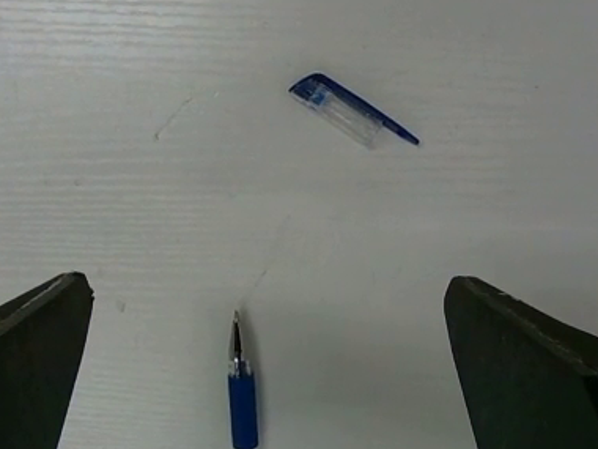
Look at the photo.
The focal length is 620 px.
Given the gripper's current pointing direction, how far ahead of the fingertips is the blue pen at (239, 378)?
(A) 2.2 centimeters
(B) 4.0 centimeters
A
For alignment with the blue pen at (239, 378), what lateral step should the arm take?
left by 0.9 centimeters
